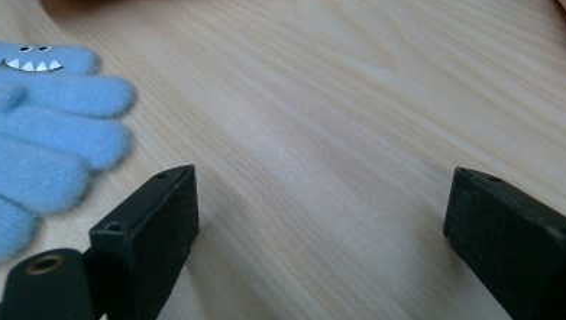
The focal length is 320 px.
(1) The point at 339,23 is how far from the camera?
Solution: 15.1 cm or so.
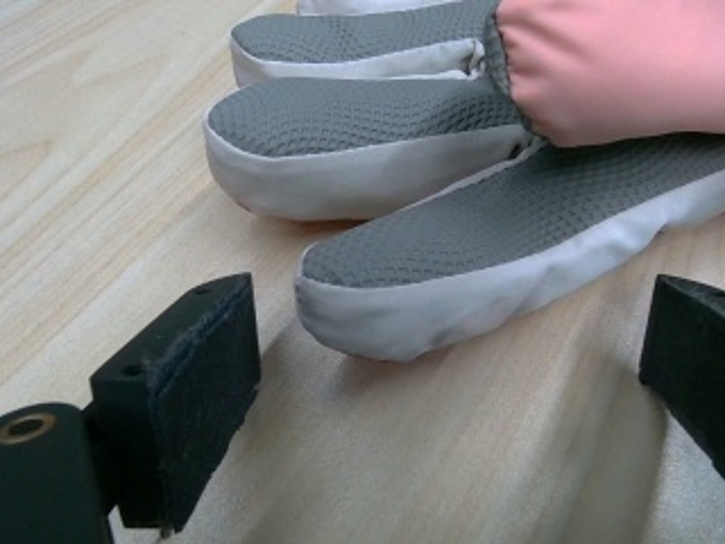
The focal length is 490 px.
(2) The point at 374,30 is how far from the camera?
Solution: 11.5 cm or so.
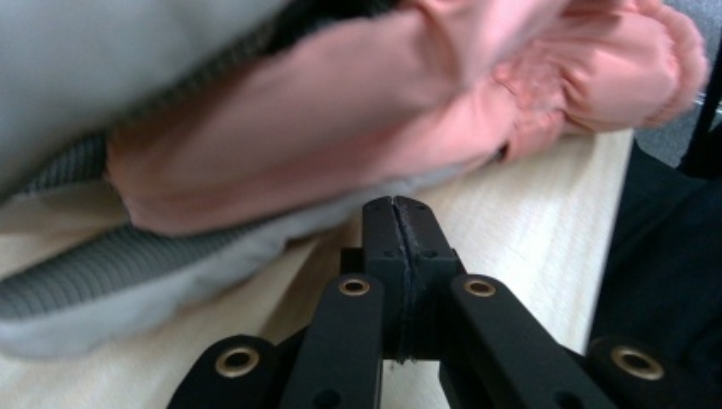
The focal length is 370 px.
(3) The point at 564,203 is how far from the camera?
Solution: 14.0 cm or so.
